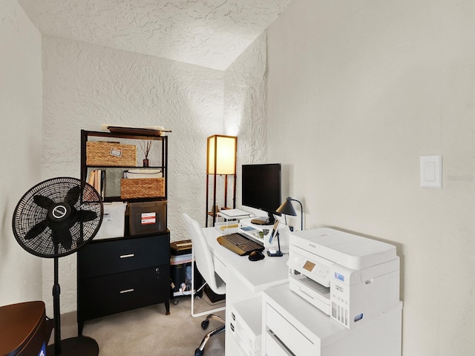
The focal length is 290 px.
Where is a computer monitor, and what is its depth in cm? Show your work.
Location: (262, 190)
Opposite edges: (259, 165), (266, 224)
Size in the image = √((266 − 259)² + (224 − 165)²) = 59 px
Real size ≈ 38.8 cm
Depth = focal length × real size ÷ size in the image = 290 × 38.8 ÷ 59 = 190.7 cm
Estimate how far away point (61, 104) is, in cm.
217.4
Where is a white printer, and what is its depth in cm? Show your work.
Location: (344, 274)
Opposite edges: (289, 250), (398, 297)
Size in the image = √((398 − 289)² + (297 − 250)²) = 119 px
Real size ≈ 44.9 cm
Depth = focal length × real size ÷ size in the image = 290 × 44.9 ÷ 119 = 109.4 cm
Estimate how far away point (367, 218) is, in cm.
133.8
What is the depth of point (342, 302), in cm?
102.5
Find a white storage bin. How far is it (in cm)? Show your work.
Location: (112, 221)
Opposite edges: (106, 238), (119, 202)
Size in the image = √((119 − 106)² + (238 − 202)²) = 38 px
Real size ≈ 26.8 cm
Depth = focal length × real size ÷ size in the image = 290 × 26.8 ÷ 38 = 204.5 cm
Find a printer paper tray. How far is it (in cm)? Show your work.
Location: (311, 291)
Opposite edges: (289, 276), (329, 306)
Size in the image = √((329 − 289)² + (306 − 276)²) = 50 px
Real size ≈ 20.0 cm
Depth = focal length × real size ÷ size in the image = 290 × 20.0 ÷ 50 = 116.0 cm
